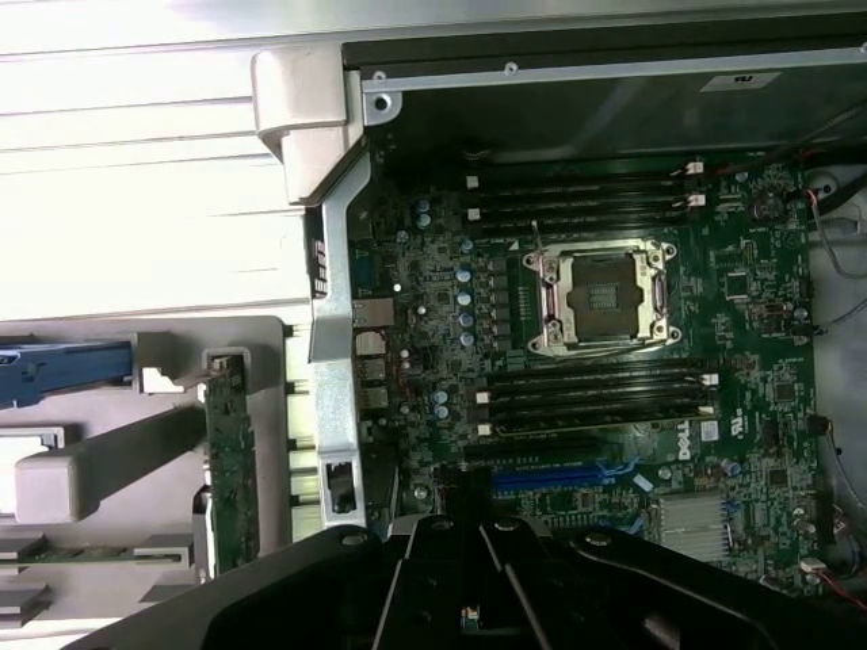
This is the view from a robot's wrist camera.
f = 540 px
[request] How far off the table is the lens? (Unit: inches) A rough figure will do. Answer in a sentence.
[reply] The camera is at 14 inches.
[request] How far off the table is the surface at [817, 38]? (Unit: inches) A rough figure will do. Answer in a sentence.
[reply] Its height is 6 inches.
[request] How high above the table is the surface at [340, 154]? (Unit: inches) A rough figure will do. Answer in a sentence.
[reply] It's 6 inches up.
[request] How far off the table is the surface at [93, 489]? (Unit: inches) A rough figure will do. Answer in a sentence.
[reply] It's 5 inches up.
